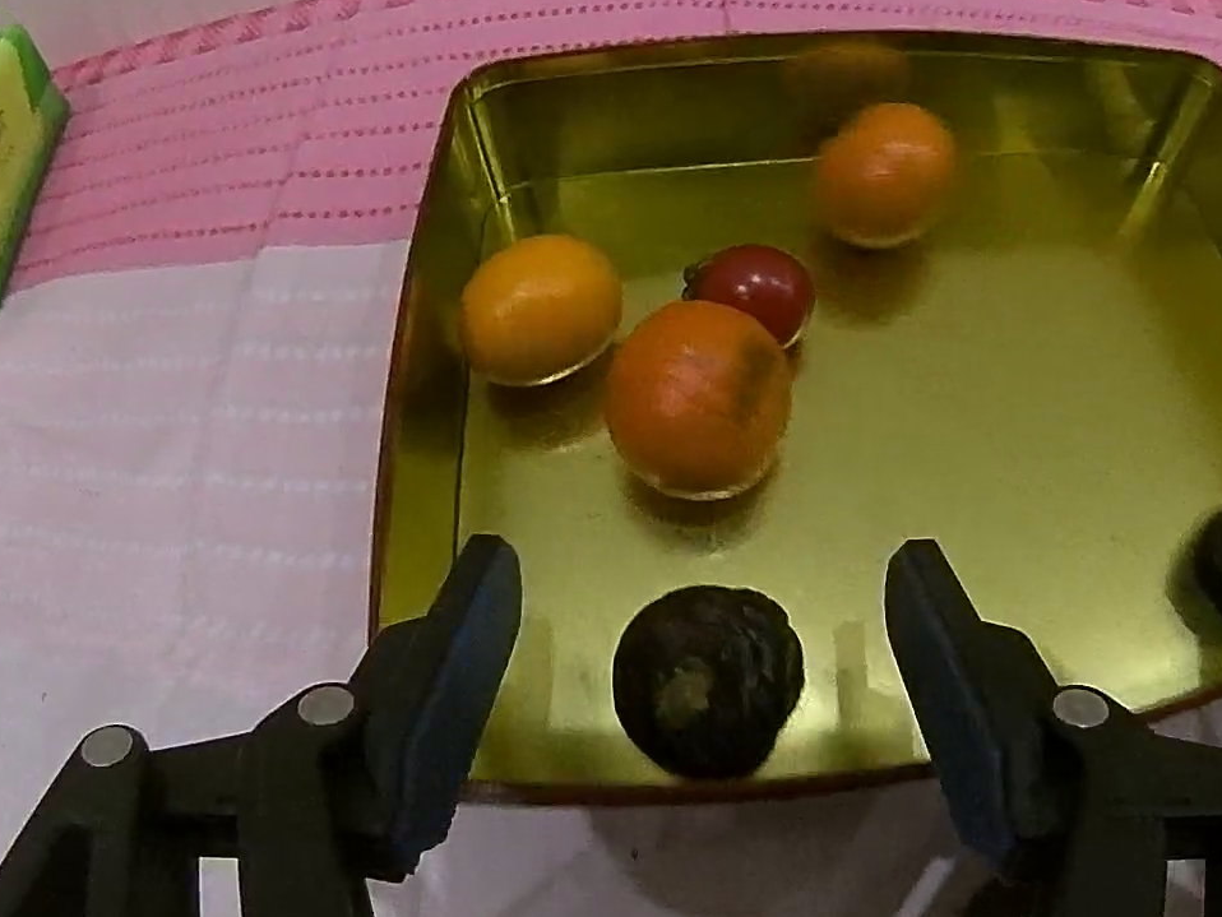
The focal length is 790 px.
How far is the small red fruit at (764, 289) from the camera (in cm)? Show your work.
Actual size ≈ 2.9 cm
Edges: (704, 260), (811, 313)
Size in pixels = √((811 − 704)² + (313 − 260)²) = 119 px
Depth = focal length × actual size / size in pixels = 790 × 2.9 / 119 = 19.3 cm
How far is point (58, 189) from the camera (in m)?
0.256
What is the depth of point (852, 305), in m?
0.211
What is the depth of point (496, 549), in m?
0.109
